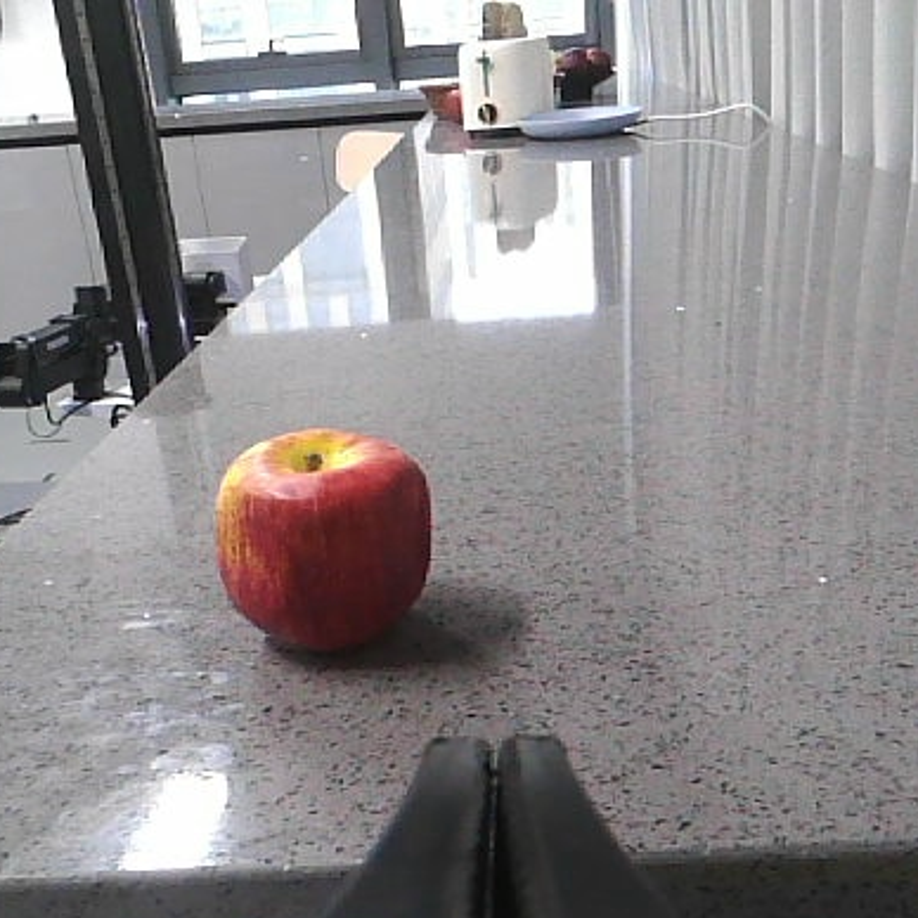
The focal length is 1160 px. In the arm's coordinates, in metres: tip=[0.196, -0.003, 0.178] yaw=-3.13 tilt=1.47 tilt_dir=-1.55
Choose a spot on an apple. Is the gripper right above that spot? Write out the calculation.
Apple: pixel (325, 535)
Going straight down, the gripper lands at: (500, 806)
Gap right in the image: about -0.056 m
Gap up in the image: about 0.223 m
Image right, in the arm's axes = (cos(yaw), sin(yaw)) = (cos(-3.13), sin(-3.13)) = (-1.000, -0.012)
Image up, in the arm's axes = (-sin(yaw), cos(yaw)) = (0.012, -1.000)
Move = gap right * image right + gap up * image up = -0.056 * (-1.000, -0.012) + 0.223 * (0.012, -1.000) = (0.059, -0.222) m
Goal = tip + move = (0.196, -0.003) + (0.059, -0.222) = (0.255, -0.225) m
Distance to move = sqrt(0.059^2 + (-0.222)^2) = 0.230 m
Lined up (within 0.02 m)? 0.230 >= 0.02, so no
